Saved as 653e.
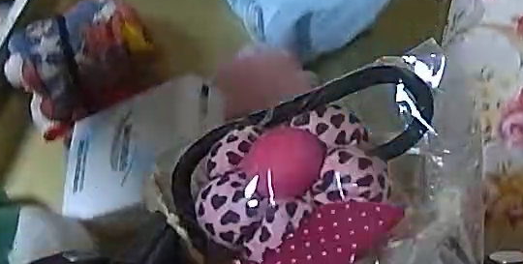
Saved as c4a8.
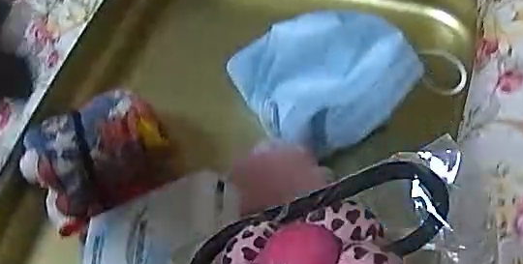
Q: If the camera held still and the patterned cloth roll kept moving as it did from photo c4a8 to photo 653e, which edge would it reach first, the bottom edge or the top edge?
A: The top edge
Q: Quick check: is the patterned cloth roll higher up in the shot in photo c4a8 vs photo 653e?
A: No
